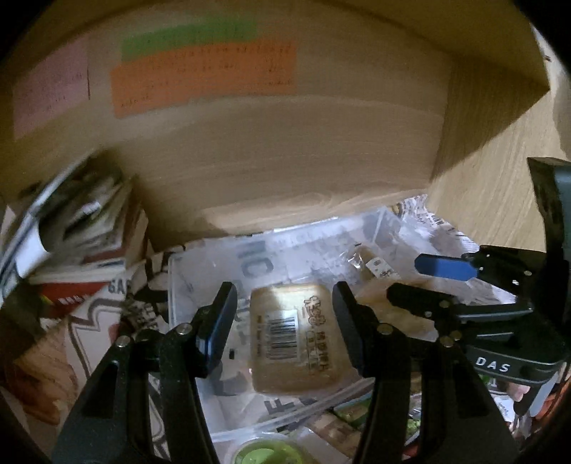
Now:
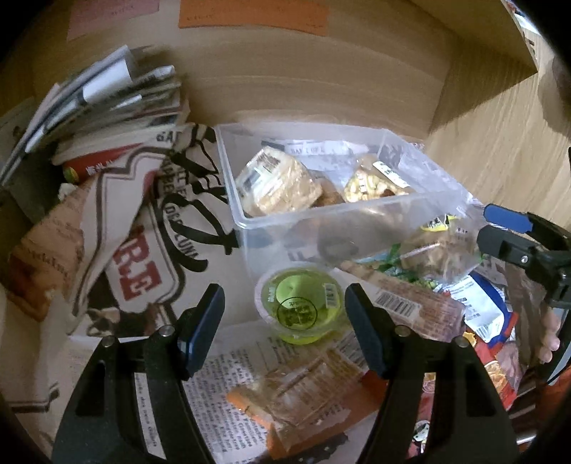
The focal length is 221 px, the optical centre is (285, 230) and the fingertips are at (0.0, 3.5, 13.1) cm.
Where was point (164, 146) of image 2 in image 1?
[117, 299]
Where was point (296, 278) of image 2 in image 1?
[259, 452]
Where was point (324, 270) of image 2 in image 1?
[292, 435]
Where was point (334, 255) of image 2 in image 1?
[313, 398]
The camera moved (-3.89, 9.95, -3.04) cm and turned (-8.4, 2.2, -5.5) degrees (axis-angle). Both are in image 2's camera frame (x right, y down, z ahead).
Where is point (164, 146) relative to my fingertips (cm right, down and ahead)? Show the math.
Match in image 1: (117, 299)
Lens distortion: too large to triangulate
Estimated depth ≈ 17.0 cm
Right of the camera ≈ -11.1 cm
Down from the camera ≈ -7.7 cm
Offset = (right, down, depth) − fingertips = (-11.1, -7.7, 17.0) − (0.0, 3.5, 13.1) = (-11.1, -11.2, 3.9) cm
Between the fingers? no
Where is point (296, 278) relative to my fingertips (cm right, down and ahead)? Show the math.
Match in image 1: (259, 452)
Lens distortion: too large to triangulate
Estimated depth ≈ 13.6 cm
Right of the camera = (x − centre x) × depth ÷ focal length = (296 − 285) × 13.6 ÷ 221 = 0.7 cm
Down from the camera = (y − centre y) × depth ÷ focal length = (278 − 230) × 13.6 ÷ 221 = 3.0 cm
Offset = (right, down, depth) − fingertips = (0.7, 3.0, 13.6) − (0.0, 3.5, 13.1) = (0.7, -0.5, 0.5) cm
Between the fingers? maybe
